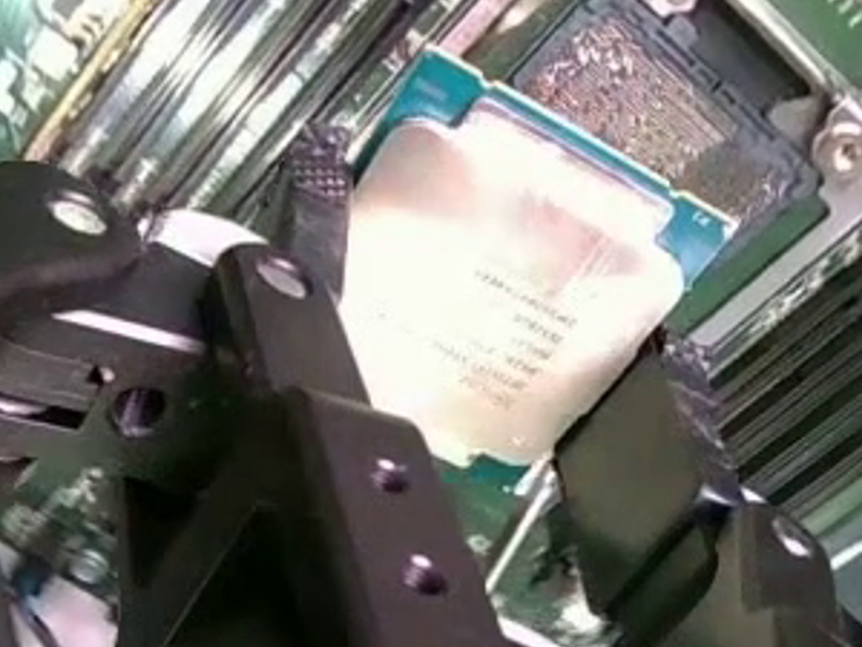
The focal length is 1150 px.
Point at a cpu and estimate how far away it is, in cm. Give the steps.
Pixel: (544, 248)
Edges: (352, 192), (625, 362)
Size in pixels = sqrt((625 - 352)^2 + (362 - 192)^2) = 322 px
Physical size ≈ 4.2 cm
Depth = focal length * physical size / size in pixels = 1150 * 4.2 / 322 = 15.0 cm
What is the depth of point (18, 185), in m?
0.103
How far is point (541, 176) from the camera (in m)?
0.137
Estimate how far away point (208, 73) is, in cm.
18.6
